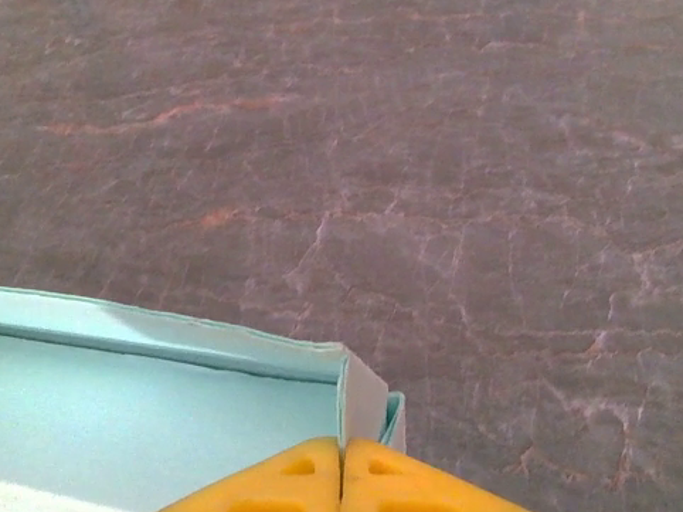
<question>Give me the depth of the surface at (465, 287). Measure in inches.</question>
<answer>I'd estimate 9.6 in.</answer>
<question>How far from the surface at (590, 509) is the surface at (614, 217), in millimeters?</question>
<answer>Approximately 132 mm.</answer>
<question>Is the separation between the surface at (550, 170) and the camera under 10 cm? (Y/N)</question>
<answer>N</answer>
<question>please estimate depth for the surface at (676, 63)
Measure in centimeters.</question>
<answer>I'd say 31.2 cm.</answer>
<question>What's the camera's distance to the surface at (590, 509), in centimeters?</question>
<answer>18.0 cm, roughly.</answer>
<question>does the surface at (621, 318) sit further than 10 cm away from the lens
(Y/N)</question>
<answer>Y</answer>
